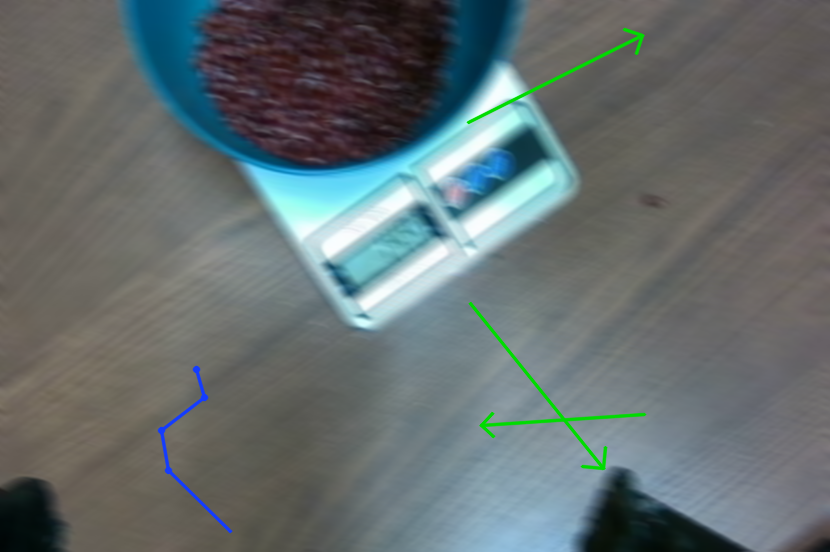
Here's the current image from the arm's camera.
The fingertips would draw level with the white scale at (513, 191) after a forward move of 24.7 centimetres.
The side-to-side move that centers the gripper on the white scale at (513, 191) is 10.3 centimetres right.
